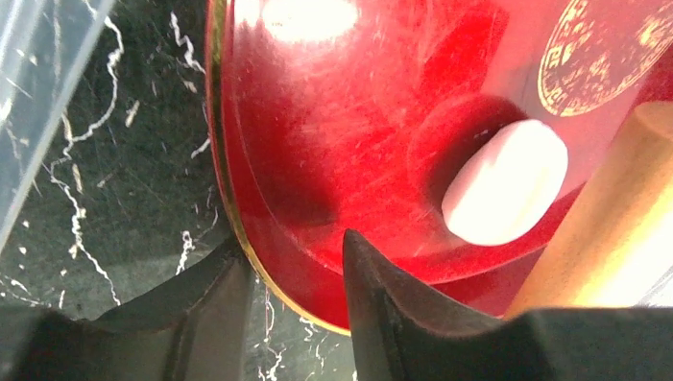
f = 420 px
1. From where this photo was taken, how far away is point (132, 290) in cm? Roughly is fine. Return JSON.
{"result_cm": 14}
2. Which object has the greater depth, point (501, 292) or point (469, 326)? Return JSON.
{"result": "point (501, 292)"}
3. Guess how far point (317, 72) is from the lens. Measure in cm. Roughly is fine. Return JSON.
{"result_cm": 11}
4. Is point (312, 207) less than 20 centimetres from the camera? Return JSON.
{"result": true}
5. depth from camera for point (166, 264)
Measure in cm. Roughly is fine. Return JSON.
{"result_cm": 14}
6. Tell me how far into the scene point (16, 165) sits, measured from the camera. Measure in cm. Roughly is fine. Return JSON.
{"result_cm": 10}
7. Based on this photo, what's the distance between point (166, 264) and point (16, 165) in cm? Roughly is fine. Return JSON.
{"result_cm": 6}
